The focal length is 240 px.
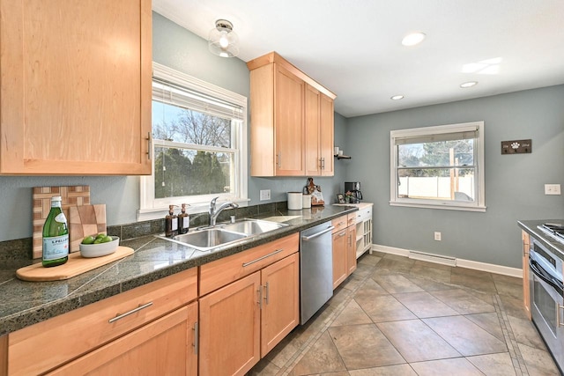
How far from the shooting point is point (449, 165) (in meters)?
3.54

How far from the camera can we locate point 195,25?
1.79 m

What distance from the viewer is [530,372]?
1.60 meters

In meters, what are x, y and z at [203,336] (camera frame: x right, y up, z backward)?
(-0.39, -0.74, -1.21)

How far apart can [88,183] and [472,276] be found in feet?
13.6

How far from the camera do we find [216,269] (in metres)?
1.28

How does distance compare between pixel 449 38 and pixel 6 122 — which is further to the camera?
pixel 449 38

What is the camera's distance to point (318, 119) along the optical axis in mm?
2943

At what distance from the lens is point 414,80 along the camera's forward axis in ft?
9.12

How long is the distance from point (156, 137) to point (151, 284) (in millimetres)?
1096

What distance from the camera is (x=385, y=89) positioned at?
3.06m

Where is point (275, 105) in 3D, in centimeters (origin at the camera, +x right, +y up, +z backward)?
(-6, 77, -226)

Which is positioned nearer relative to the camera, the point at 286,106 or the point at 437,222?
the point at 286,106

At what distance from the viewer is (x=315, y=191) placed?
10.7 ft

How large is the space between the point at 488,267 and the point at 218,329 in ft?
12.2

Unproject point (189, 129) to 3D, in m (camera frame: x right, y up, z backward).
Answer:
(-0.74, 0.47, -1.94)

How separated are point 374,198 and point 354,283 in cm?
173

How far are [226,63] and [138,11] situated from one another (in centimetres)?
98

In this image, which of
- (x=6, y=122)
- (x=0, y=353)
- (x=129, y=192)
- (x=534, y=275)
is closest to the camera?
(x=0, y=353)

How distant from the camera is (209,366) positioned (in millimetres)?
1244

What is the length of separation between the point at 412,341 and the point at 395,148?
286cm

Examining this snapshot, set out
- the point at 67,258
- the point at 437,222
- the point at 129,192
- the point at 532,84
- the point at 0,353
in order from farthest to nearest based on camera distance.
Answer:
1. the point at 437,222
2. the point at 532,84
3. the point at 129,192
4. the point at 67,258
5. the point at 0,353

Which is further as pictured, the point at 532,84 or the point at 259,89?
the point at 532,84
